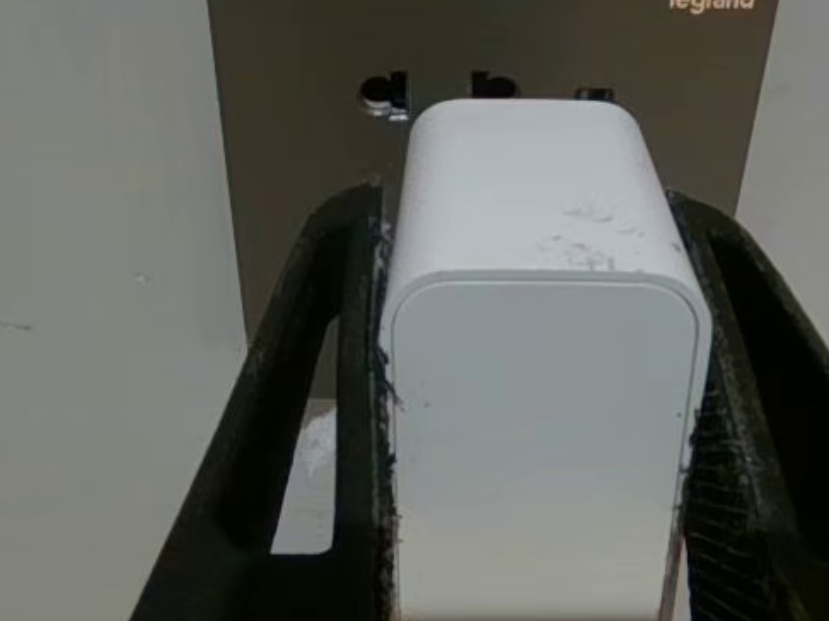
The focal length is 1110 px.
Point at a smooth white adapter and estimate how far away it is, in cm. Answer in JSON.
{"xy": [543, 314], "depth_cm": 8.4}
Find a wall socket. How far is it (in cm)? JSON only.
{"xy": [369, 29], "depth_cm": 15.7}
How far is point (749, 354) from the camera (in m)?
0.10
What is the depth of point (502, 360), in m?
0.09
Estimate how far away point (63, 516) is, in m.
0.22
